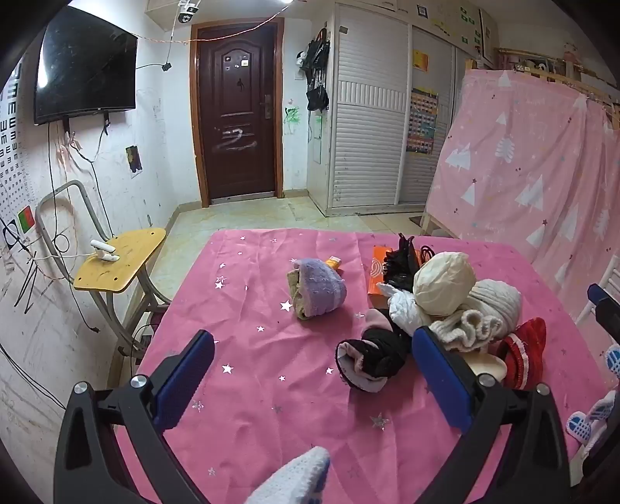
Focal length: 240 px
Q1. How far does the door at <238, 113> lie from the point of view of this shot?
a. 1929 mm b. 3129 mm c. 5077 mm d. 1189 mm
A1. a.

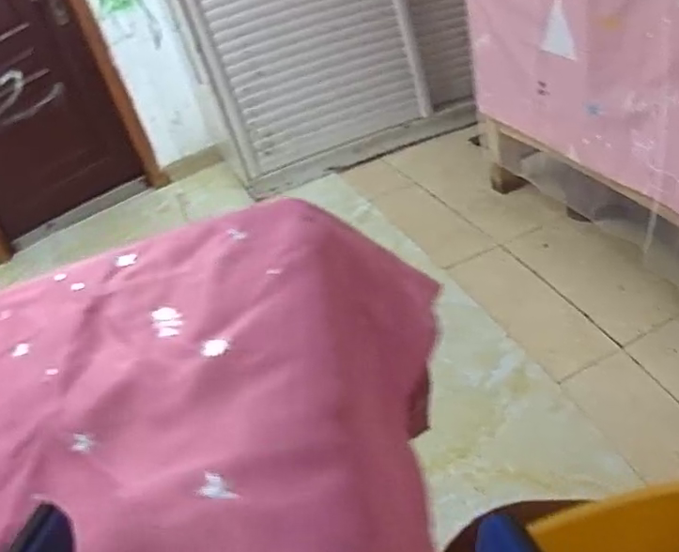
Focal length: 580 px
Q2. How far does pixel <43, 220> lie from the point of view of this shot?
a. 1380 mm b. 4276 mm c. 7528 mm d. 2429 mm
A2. d.

